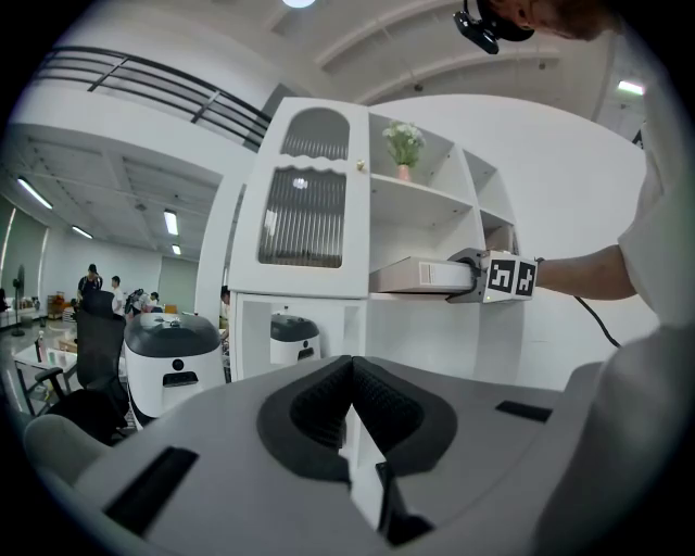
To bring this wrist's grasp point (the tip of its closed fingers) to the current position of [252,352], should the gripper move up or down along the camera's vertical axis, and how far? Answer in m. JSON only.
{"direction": "down", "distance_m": 0.139}

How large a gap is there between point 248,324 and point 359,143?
0.558 meters

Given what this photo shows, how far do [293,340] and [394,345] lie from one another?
0.673 meters

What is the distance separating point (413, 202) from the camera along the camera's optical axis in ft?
1.641

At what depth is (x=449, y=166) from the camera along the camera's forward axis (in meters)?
0.566

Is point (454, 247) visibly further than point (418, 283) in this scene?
Yes

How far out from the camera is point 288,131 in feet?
1.185

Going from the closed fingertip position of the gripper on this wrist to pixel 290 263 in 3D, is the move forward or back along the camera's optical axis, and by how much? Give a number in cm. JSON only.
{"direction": "forward", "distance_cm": 22.2}

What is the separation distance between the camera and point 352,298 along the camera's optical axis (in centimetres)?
35.0

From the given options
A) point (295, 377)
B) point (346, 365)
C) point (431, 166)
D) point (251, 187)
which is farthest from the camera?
point (431, 166)

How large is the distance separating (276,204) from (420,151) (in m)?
0.654

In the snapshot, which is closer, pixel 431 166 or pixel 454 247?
pixel 454 247

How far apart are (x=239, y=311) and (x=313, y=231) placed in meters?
0.236

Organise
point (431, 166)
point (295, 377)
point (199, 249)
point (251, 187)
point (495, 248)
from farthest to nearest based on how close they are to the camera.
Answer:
point (199, 249), point (431, 166), point (495, 248), point (251, 187), point (295, 377)

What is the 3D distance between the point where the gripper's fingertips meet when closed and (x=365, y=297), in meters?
0.238

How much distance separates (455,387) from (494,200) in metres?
0.970

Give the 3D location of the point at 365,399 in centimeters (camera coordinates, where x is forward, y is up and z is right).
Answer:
(8.7, -7.6, 1.0)

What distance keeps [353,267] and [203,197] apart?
96.63 inches

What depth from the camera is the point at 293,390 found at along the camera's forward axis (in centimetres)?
6.4

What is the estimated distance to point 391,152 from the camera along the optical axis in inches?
19.97

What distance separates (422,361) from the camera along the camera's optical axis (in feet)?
2.473

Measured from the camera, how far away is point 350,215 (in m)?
0.360

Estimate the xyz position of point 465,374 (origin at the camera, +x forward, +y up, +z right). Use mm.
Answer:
(715, -544, 642)

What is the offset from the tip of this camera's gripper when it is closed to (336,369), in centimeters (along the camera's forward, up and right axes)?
(-2.1, -0.2, -1.6)

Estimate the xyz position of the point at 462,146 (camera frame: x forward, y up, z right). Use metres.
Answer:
(0.513, 0.563, 0.488)

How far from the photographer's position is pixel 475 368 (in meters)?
0.682
